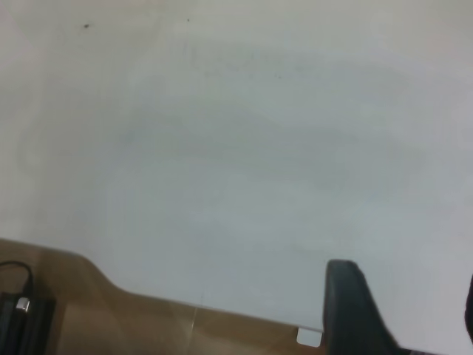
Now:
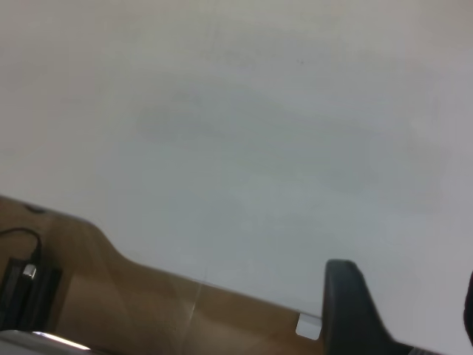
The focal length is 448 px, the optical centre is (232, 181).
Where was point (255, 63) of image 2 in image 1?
[233, 83]
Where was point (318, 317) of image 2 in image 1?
[318, 329]
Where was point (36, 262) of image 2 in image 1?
[29, 295]
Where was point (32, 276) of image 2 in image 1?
[25, 310]
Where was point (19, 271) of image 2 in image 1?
[12, 306]
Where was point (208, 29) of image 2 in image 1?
[184, 53]
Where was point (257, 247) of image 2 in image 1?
[251, 265]
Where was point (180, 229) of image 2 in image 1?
[173, 254]
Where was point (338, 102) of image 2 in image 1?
[318, 115]
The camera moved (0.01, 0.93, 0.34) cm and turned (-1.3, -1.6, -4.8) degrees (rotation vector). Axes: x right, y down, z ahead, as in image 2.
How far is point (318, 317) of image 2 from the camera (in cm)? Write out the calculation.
In image 1: (318, 329)
Lens distortion: small
With the camera's turn undone = (318, 329) rotated by (1.3, 1.6, 4.8) degrees = (318, 326)
Disparity in y = 326 − 317 = 9 px, too small to triangulate
Estimated depth ≈ 39.4 cm
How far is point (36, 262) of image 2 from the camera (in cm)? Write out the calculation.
In image 1: (29, 295)
Lens distortion: small
With the camera's turn undone = (29, 295) rotated by (1.3, 1.6, 4.8) degrees = (37, 266)
Disparity in y = 266 − 262 = 4 px, too small to triangulate
Estimated depth ≈ 121.9 cm
